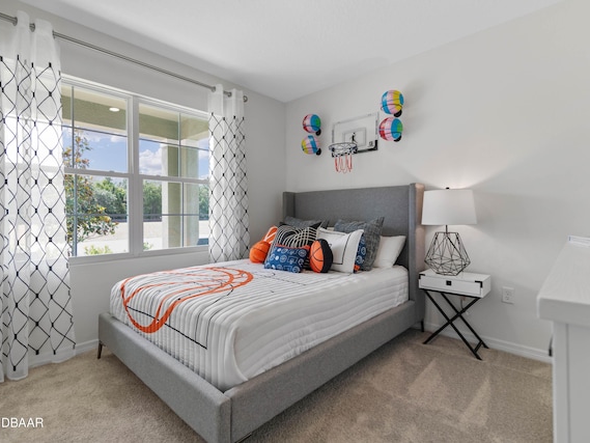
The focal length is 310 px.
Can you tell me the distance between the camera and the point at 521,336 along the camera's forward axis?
241 centimetres

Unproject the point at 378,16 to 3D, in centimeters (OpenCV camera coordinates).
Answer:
(64, -156, 235)

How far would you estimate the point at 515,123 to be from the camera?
242 centimetres

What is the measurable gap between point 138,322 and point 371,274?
5.60 feet

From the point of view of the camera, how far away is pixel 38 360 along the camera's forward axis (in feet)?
7.27

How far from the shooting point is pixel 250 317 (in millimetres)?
1456

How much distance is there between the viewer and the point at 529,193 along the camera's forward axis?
93.0 inches

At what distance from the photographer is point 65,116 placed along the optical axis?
2.50 meters

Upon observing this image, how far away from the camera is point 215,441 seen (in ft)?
4.15

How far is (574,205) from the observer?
2.18 m

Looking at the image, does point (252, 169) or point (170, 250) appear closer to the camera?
point (170, 250)

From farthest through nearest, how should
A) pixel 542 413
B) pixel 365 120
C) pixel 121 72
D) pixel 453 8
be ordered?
1. pixel 365 120
2. pixel 121 72
3. pixel 453 8
4. pixel 542 413

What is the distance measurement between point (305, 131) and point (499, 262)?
2477 mm

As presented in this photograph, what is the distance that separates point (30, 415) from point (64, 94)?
2.31 meters

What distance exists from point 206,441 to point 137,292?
105 centimetres

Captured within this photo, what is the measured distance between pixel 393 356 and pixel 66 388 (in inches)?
88.1

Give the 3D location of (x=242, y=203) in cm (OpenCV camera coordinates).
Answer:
(-60, -20, 346)

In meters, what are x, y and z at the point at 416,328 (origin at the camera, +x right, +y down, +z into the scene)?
(1.14, 1.00, 2.91)

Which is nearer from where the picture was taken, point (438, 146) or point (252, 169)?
point (438, 146)

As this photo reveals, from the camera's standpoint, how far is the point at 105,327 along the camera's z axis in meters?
2.18

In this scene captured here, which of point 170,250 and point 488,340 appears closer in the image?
point 488,340

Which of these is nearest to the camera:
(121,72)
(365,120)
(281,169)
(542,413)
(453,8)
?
(542,413)

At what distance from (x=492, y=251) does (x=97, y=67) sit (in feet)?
11.8
